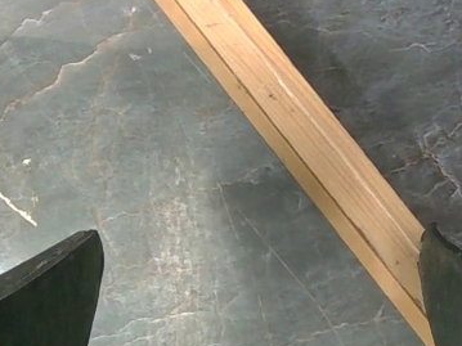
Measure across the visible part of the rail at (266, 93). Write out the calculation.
Real size ≈ 2.1 cm
Opposite edges: (243, 112), (297, 70)
Size in pixels = √((297 - 243)² + (112 - 70)²) = 68 px
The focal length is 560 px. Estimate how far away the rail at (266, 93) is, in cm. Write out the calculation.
Distance from the camera = focal length · real size / size in pixels = 560 · 2.1 / 68 = 17.3 cm
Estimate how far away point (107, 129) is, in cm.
19.5
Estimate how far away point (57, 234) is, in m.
0.206
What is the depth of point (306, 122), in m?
0.160
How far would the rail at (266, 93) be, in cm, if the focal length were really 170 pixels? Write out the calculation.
Distance from the camera = focal length · real size / size in pixels = 170 · 2.1 / 68 = 5.2 cm
